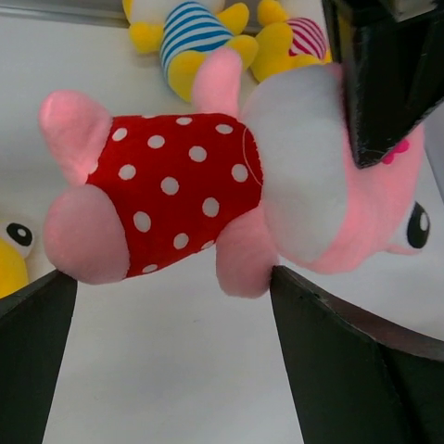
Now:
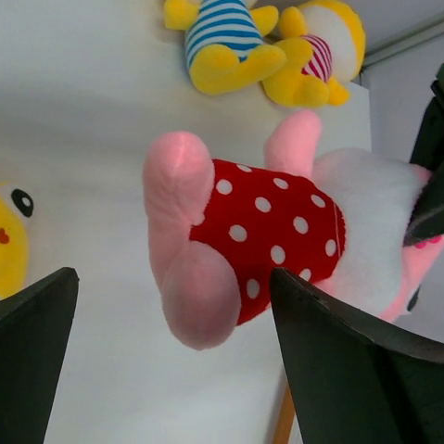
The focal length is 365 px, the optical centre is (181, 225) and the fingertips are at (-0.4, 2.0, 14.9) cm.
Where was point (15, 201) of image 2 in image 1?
[10, 233]
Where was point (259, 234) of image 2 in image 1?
[148, 169]
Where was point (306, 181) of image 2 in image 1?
[221, 116]
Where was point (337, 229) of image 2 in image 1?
[245, 152]
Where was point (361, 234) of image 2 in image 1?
[275, 153]
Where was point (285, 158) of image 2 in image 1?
[203, 101]
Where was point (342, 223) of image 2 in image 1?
[254, 147]
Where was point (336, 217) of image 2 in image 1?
[244, 140]
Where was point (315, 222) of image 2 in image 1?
[217, 149]
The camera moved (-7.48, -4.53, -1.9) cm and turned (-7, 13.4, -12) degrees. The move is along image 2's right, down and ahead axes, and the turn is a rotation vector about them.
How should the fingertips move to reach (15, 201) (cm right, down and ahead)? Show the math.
Match in image 1: (10, 233)
Lens distortion: small
Corrected for the turn = (10, 233) rotated by (7, -13.4, 12) degrees = (-104, 134)
Shift in x = -104 - 15 = -119 px
Pixels from centre = -104 - 181 = -285 px
Depth = (focal length · move right - pixels from centre · move ahead) / shift = (365 · (-7.48) - (-285) · (-1.9)) / (-119) = (-2730.2 - 541.5) / (-119) = -3271.7 / (-119) = 27.5 cm
Right of the camera = (x - centre x) · depth / focal length = (15 - 181) · 27.5 / 365 = -12.5 cm
Down from the camera = (y - centre y) · depth / focal length = (201 - 225) · 27.5 / 365 = -1.8 cm
From the fingertips = (right, down, depth) - fingertips = (-12.5, -1.8, 27.5) - (-0.4, 2.0, 14.9) = (-12.1, -3.8, 12.6) cm
Would the fingertips close on that exact spot? no
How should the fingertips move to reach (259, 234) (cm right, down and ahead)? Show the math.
Match in image 1: (148, 169)
Lens distortion: small
Corrected for the turn = (148, 169) rotated by (7, -13.4, 12) degrees = (75, 103)
Shift in x = 75 - 259 = -184 px
Pixels from centre = 75 - 181 = -106 px
Depth = (focal length · move right - pixels from centre · move ahead) / shift = (365 · (-7.48) - (-106) · (-1.9)) / (-184) = (-2730.2 - 201.4) / (-184) = -2931.6 / (-184) = 15.9 cm
Right of the camera = (x - centre x) · depth / focal length = (259 - 181) · 15.9 / 365 = 3.4 cm
Down from the camera = (y - centre y) · depth / focal length = (234 - 225) · 15.9 / 365 = 0.4 cm
From the fingertips = (right, down, depth) - fingertips = (3.4, 0.4, 15.9) - (-0.4, 2.0, 14.9) = (3.8, -1.6, 1.0) cm
Would the fingertips close on that exact spot? no
